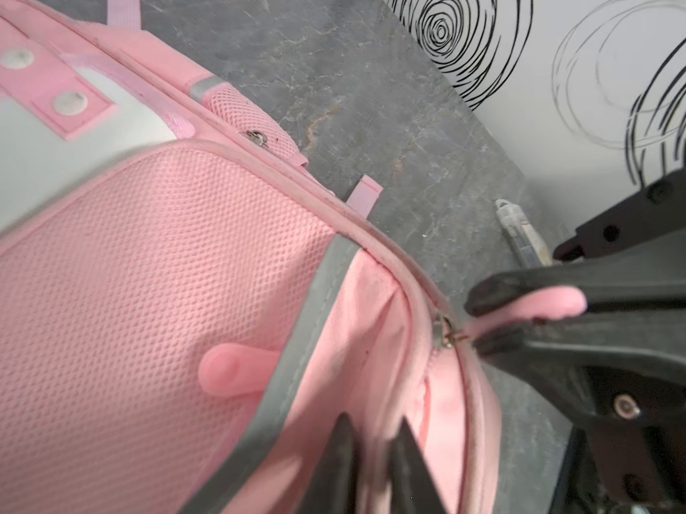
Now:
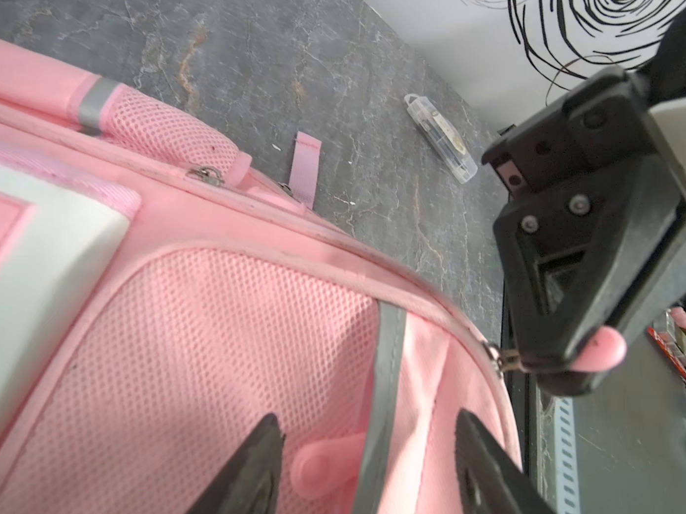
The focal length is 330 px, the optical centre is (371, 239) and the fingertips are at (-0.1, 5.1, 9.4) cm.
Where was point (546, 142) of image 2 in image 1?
[616, 225]
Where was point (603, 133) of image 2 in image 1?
[667, 206]
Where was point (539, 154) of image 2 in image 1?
[607, 240]
